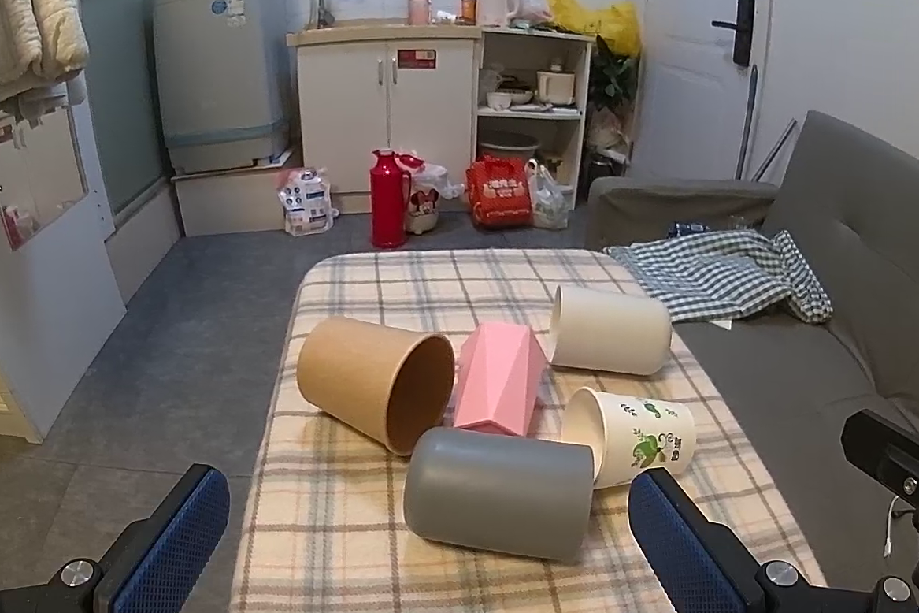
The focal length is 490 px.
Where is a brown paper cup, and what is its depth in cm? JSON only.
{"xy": [386, 381], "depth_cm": 30.5}
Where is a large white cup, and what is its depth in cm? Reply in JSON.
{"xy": [631, 434], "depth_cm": 28.1}
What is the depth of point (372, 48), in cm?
162.5
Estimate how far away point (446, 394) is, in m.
0.375
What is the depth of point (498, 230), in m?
1.897
